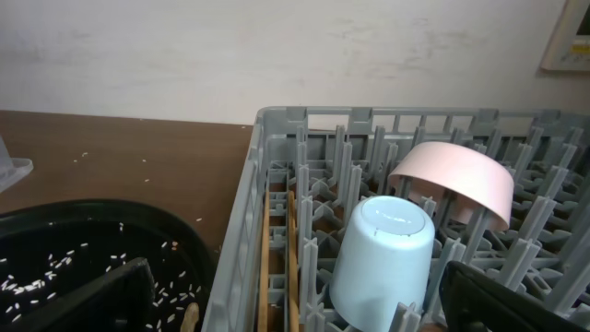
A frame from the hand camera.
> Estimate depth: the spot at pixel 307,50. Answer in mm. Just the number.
572
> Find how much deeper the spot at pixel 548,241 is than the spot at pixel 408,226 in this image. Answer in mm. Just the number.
131
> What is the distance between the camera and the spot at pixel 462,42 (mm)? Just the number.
533
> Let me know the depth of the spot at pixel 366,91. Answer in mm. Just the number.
595
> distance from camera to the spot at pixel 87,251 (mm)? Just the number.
327
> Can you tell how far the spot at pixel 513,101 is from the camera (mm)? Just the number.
568
